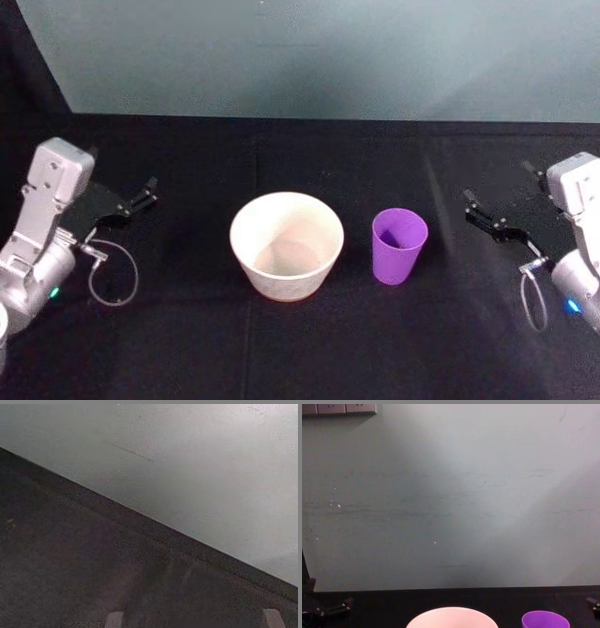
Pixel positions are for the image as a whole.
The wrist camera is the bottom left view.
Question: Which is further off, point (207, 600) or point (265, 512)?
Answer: Point (265, 512)

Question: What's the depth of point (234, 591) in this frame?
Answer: 0.36 metres

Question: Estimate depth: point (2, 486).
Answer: 0.40 metres

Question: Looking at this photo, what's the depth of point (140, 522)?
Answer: 0.42 metres

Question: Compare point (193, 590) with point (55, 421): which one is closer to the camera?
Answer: Point (193, 590)

